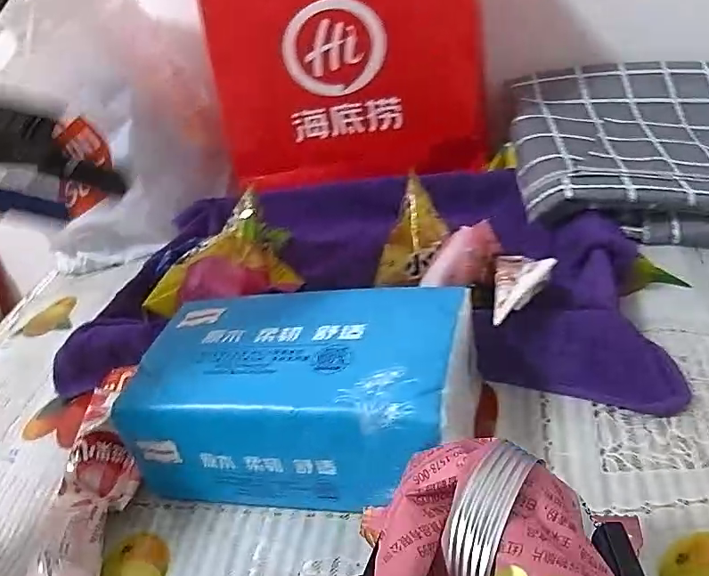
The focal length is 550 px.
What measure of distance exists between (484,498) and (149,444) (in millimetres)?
195

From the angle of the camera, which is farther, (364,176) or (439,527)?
(364,176)

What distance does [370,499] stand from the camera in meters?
0.211

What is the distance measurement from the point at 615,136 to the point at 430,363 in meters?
0.311

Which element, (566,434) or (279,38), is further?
(279,38)

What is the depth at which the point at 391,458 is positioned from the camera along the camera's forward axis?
195 millimetres

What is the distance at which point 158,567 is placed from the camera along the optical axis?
0.216 metres

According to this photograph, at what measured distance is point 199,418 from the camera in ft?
0.703

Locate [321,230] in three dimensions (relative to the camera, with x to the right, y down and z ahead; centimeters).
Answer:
(-3.0, -5.0, 47.2)

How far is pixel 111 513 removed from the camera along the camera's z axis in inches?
9.89

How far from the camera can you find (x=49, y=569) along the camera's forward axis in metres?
0.203

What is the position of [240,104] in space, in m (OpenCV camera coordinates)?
(-0.109, -0.165, 0.470)

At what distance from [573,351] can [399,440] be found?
10.5 cm

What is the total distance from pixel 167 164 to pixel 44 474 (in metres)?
0.301

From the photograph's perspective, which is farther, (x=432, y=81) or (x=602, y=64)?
(x=602, y=64)

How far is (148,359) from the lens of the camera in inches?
9.98

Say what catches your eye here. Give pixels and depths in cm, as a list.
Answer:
- purple cloth [583,351]: 24.0 cm
- red paper bag [340,58]: 42.7 cm
- blue tissue pack [305,393]: 20.2 cm
- folded grey plaid cloth [699,147]: 37.7 cm

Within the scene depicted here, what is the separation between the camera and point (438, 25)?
397 mm
